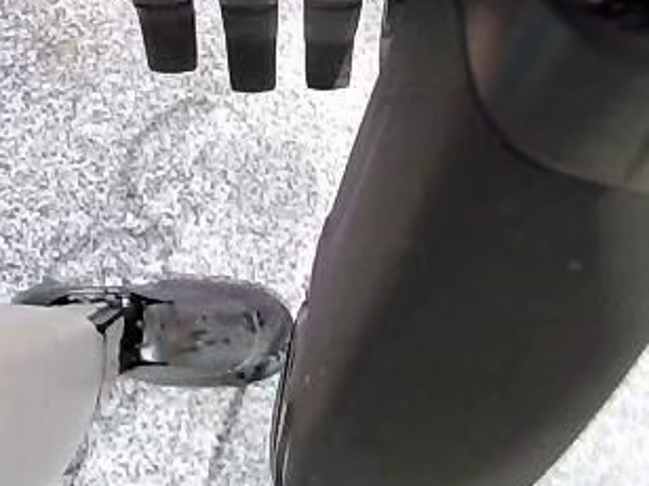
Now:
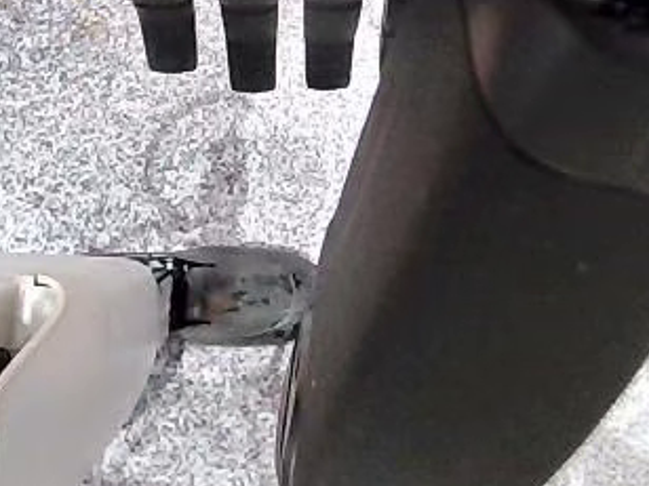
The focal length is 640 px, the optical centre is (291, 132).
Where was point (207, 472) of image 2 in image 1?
out of view
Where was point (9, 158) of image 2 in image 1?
out of view
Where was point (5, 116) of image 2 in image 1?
out of view
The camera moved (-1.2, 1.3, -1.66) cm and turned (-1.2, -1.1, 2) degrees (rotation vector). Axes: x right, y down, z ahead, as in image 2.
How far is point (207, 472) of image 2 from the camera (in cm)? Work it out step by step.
In image 1: out of view, so can't triangulate
Depth by eye ≈ 44.0 cm
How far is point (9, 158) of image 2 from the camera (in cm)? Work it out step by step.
In image 1: out of view, so can't triangulate
Depth by eye ≈ 47.7 cm
